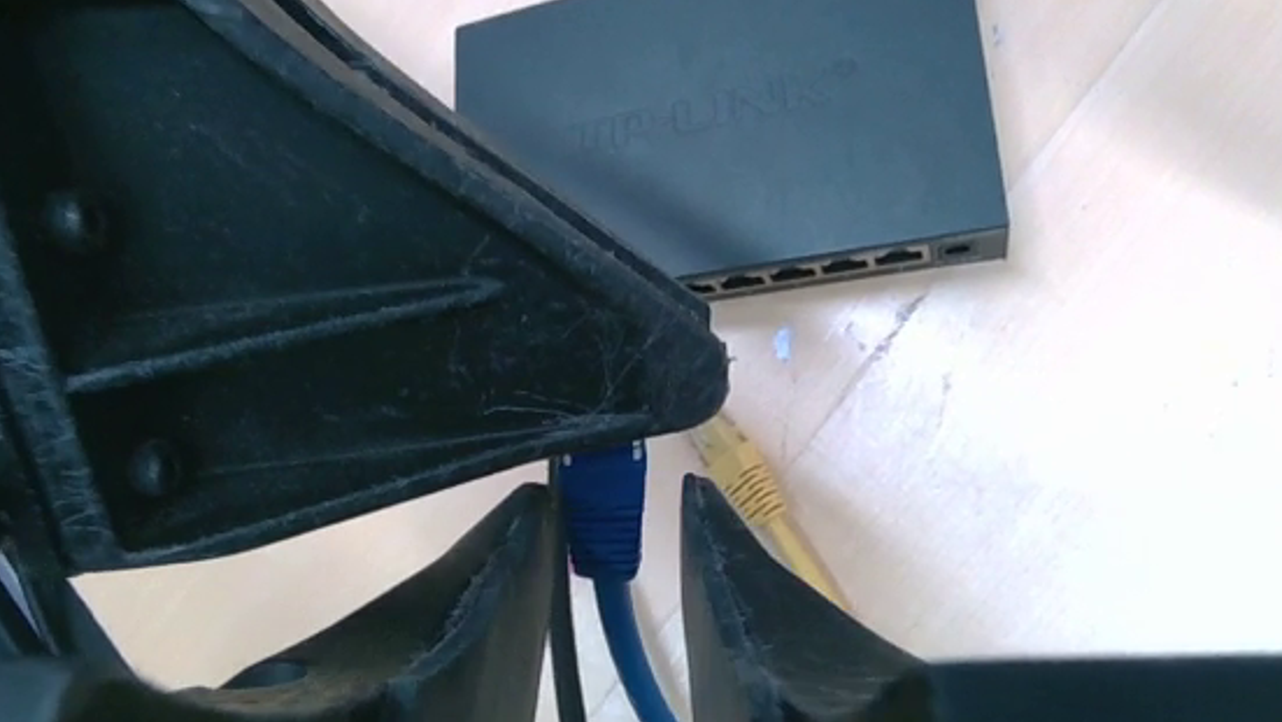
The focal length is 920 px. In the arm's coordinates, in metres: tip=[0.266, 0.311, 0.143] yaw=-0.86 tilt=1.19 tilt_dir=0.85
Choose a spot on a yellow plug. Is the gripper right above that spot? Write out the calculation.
Yellow plug: pixel (738, 469)
Where the gripper would land: (614, 502)
Gap right in the picture: about -0.004 m
Gap up in the picture: about 0.026 m
Picture right, in the arm's axes = (cos(yaw), sin(yaw)) = (cos(-0.86), sin(-0.86)) = (0.652, -0.758)
Picture up, in the arm's axes = (-sin(yaw), cos(yaw)) = (0.758, 0.652)
Move = gap right * picture right + gap up * picture up = -0.004 * (0.652, -0.758) + 0.026 * (0.758, 0.652) = (0.017, 0.020) m
Target = tip + move = (0.266, 0.311) + (0.017, 0.020) = (0.283, 0.331) m
Length of the move = sqrt(0.017^2 + 0.020^2) = 0.026 m
Lined up (within 0.02 m)? 0.026 >= 0.02, so no
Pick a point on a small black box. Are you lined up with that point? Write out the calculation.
Small black box: pixel (768, 115)
Where the gripper would land: (614, 502)
Gap right in the picture: about 0.014 m
Gap up in the picture: about 0.119 m
Picture right, in the arm's axes = (cos(yaw), sin(yaw)) = (cos(-0.86), sin(-0.86)) = (0.652, -0.758)
Picture up, in the arm's axes = (-sin(yaw), cos(yaw)) = (0.758, 0.652)
Move = gap right * picture right + gap up * picture up = 0.014 * (0.652, -0.758) + 0.119 * (0.758, 0.652) = (0.099, 0.067) m
Target = tip + move = (0.266, 0.311) + (0.099, 0.067) = (0.365, 0.378) m
Length of the move = sqrt(0.099^2 + 0.067^2) = 0.120 m
Lined up (within 0.02 m)? 0.120 >= 0.02, so no
